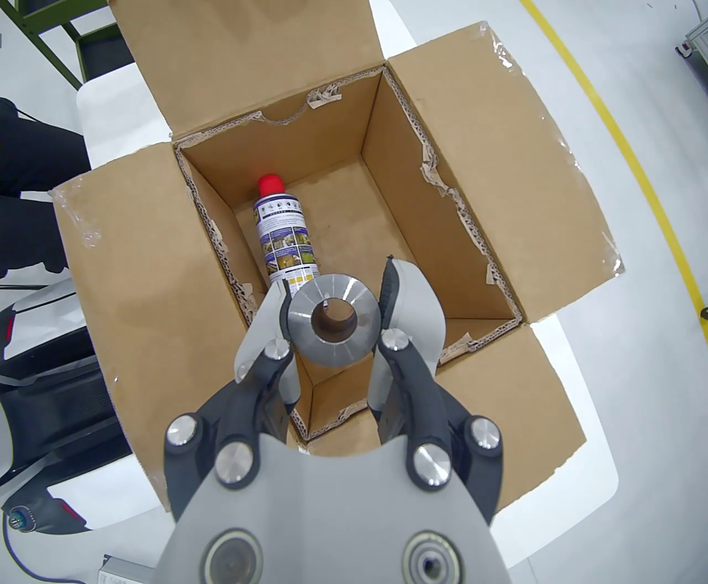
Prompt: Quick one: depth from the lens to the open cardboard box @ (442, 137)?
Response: Roughly 25.3 cm.

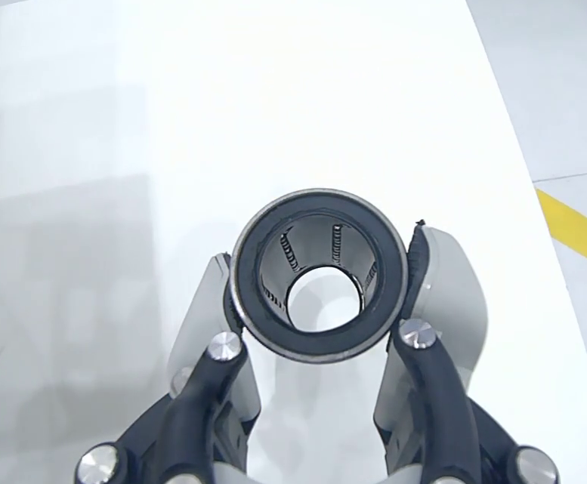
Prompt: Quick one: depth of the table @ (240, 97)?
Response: Roughly 26.0 cm.

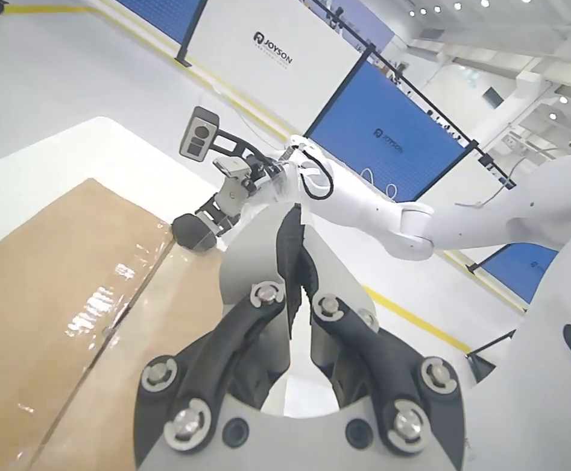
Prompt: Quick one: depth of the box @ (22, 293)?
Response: Roughly 23.0 cm.

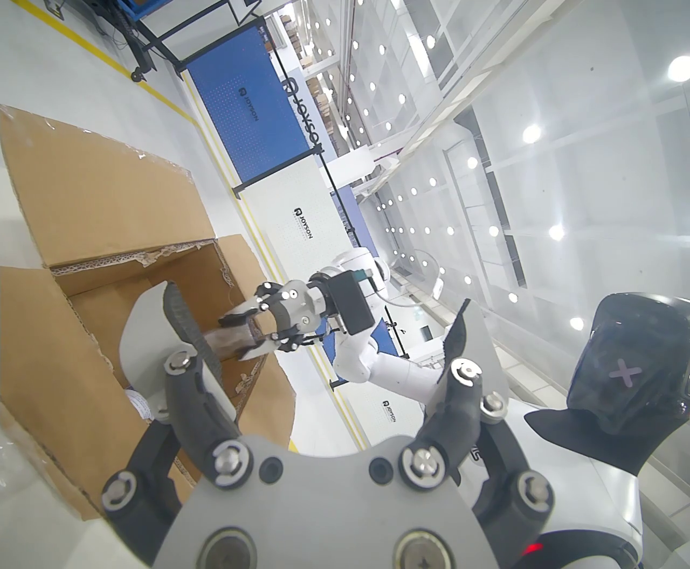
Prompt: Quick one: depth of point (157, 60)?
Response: Roughly 237.1 cm.

